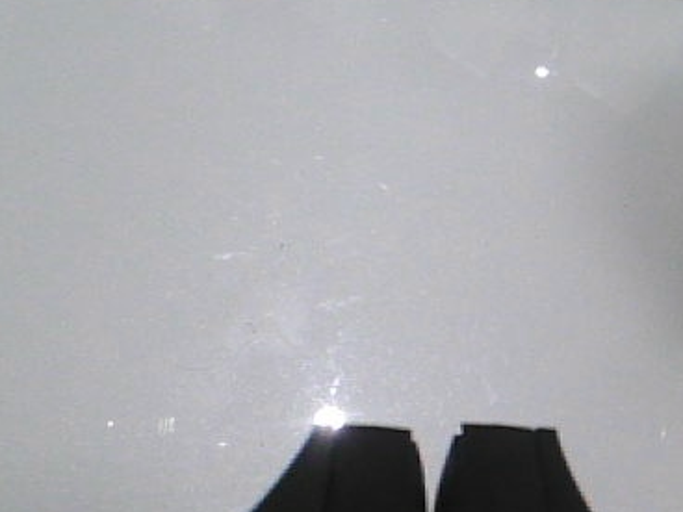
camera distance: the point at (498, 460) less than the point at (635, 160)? Yes
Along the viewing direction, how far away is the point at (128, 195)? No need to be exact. 16 in
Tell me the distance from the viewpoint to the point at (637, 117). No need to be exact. 18 in
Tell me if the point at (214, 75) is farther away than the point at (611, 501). Yes
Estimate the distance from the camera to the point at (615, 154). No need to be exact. 17 in
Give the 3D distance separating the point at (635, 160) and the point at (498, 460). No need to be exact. 15 in
